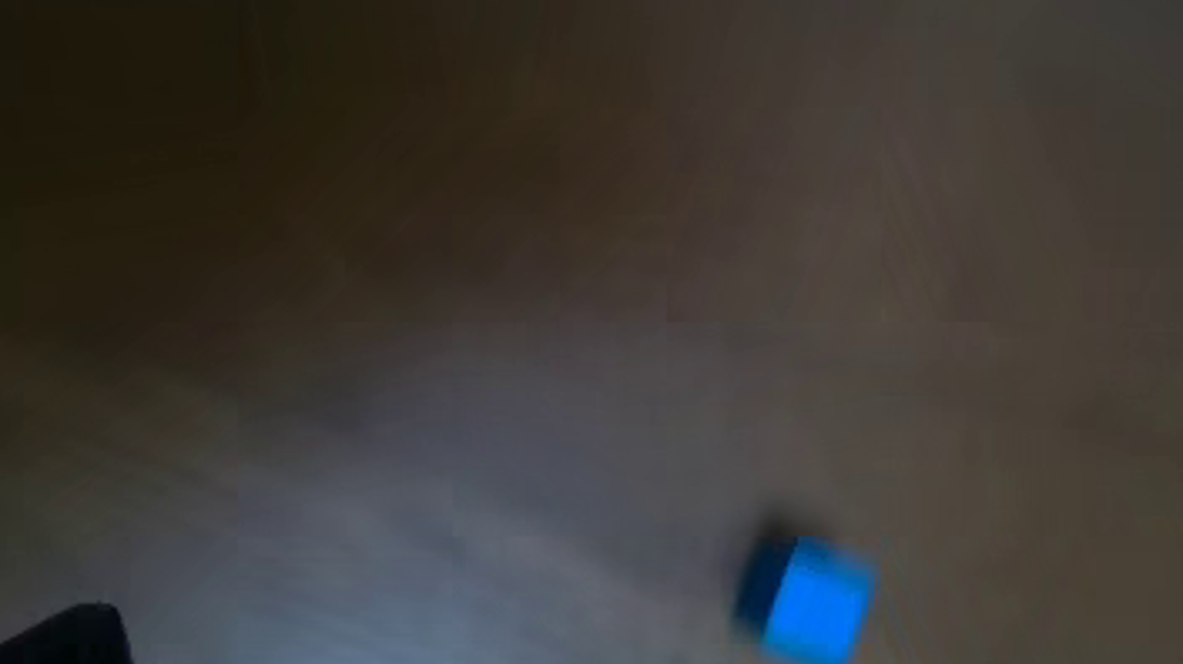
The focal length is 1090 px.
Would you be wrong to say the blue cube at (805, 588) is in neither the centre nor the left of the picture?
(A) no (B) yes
A
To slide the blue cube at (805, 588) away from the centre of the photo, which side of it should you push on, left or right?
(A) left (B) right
A
